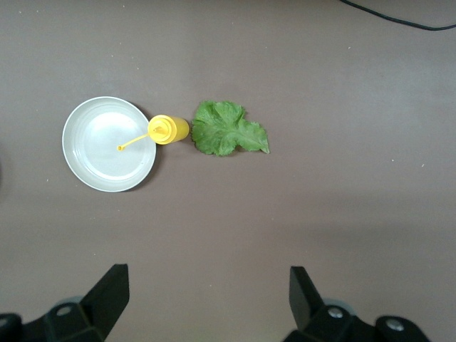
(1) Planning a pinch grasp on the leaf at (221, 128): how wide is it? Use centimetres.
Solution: 10.1 cm
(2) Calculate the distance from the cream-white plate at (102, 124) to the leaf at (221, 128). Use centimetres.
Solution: 25.3 cm
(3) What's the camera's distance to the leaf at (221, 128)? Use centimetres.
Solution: 57.1 cm
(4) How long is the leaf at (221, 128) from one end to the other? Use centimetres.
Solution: 14.6 cm
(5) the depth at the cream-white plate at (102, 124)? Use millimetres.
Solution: 582 mm
